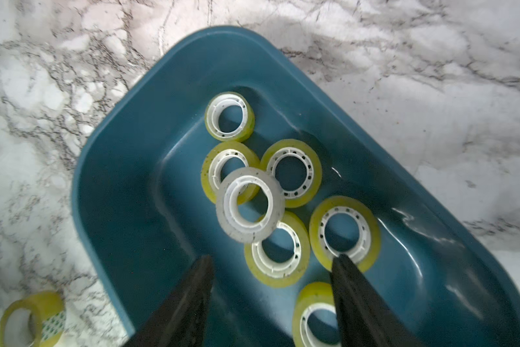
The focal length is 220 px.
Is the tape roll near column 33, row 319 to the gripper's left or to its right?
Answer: The tape roll near column 33, row 319? left.
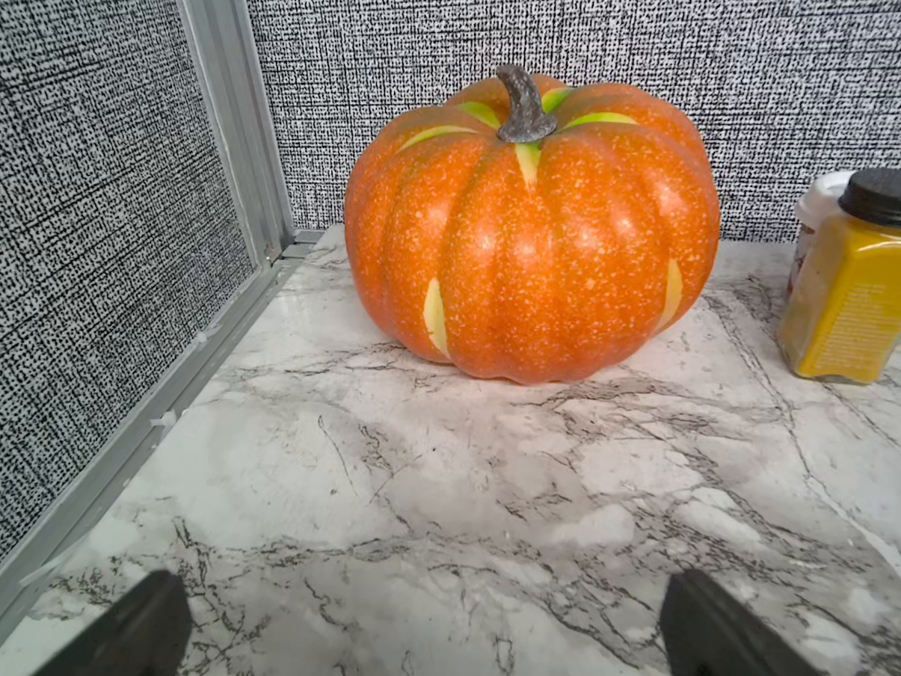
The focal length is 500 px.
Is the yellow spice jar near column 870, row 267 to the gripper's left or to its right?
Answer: The yellow spice jar near column 870, row 267? right.
